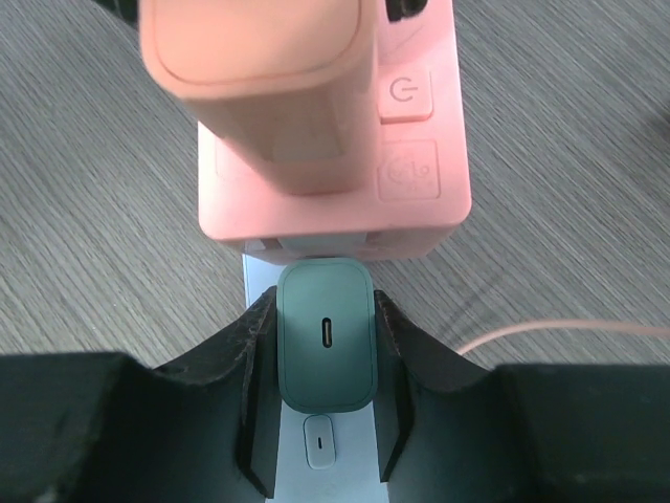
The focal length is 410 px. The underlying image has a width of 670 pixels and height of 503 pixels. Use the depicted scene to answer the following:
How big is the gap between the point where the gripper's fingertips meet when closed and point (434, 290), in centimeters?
6.2

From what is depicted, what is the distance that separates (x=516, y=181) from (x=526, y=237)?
0.028 meters

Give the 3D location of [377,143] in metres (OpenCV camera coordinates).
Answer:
(0.008, -0.021, 0.078)

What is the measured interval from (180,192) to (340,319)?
0.388ft

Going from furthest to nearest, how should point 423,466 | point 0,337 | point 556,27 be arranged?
point 556,27 > point 0,337 > point 423,466

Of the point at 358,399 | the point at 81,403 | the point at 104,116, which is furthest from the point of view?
the point at 104,116

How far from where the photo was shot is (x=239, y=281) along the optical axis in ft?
0.609

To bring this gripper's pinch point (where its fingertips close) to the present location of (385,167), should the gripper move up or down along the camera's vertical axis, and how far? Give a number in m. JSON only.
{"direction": "up", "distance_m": 0.035}

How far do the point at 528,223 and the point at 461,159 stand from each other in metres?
0.133

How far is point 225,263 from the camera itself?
18.7 cm

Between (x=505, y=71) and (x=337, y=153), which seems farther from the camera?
(x=505, y=71)

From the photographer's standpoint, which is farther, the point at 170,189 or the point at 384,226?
the point at 170,189

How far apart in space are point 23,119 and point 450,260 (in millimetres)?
217

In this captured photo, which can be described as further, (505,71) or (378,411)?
(505,71)

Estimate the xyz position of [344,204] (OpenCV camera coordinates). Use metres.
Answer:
(0.002, -0.009, 0.084)

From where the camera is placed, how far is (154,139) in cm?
19.8

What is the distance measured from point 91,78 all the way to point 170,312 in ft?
0.413

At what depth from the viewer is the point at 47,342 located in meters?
0.177

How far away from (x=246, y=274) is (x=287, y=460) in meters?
0.075

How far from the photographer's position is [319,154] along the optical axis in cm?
6.8

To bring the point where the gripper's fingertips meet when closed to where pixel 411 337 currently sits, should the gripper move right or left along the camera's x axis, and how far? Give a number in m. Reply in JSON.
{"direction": "right", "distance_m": 0.021}

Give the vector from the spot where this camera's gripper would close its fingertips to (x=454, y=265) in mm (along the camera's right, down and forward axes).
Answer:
(58, -11, 42)

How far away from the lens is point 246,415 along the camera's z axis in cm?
8.4

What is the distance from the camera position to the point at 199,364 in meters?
0.080

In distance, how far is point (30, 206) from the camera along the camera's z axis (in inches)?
7.42

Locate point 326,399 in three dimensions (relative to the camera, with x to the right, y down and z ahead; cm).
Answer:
(-0.3, 4.0, 11.0)

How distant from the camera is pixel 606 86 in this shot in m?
0.216
